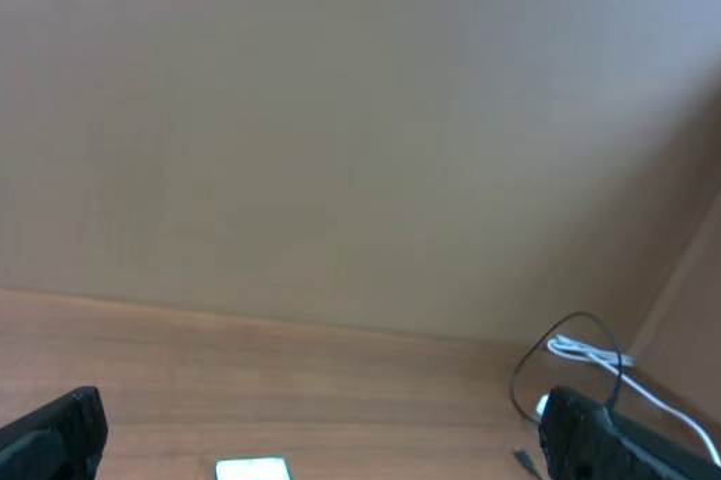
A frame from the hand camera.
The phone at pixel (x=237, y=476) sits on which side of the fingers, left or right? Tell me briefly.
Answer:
Going by the photo, left.
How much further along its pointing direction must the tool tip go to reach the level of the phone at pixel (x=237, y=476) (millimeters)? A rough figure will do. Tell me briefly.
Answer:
Around 203 mm forward.
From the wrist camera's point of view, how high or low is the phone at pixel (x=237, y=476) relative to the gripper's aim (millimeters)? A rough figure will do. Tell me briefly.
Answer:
A correction of 290 mm down.
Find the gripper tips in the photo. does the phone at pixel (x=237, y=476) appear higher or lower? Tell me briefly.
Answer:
In the photo, the phone at pixel (x=237, y=476) appears lower than the gripper tips.
